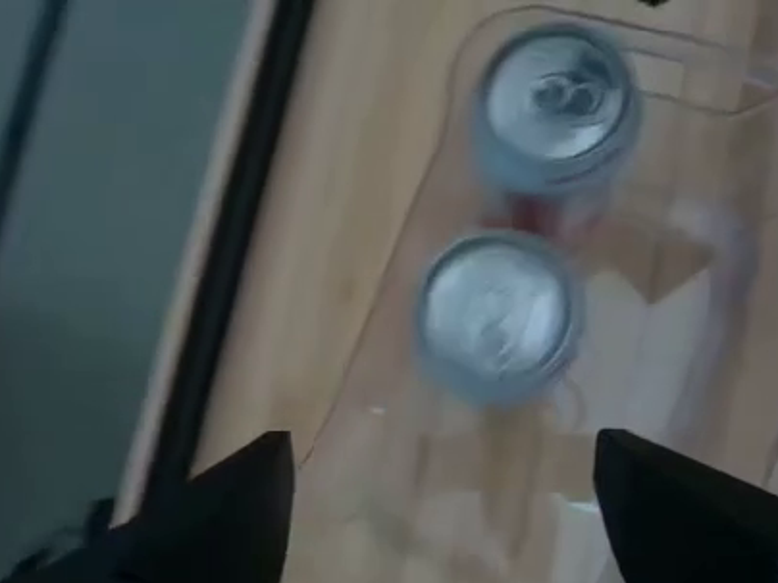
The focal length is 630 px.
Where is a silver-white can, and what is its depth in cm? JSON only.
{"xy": [497, 310], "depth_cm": 20.9}
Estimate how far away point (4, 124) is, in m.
1.48
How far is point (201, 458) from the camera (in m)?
0.36
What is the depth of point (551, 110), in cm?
22.0
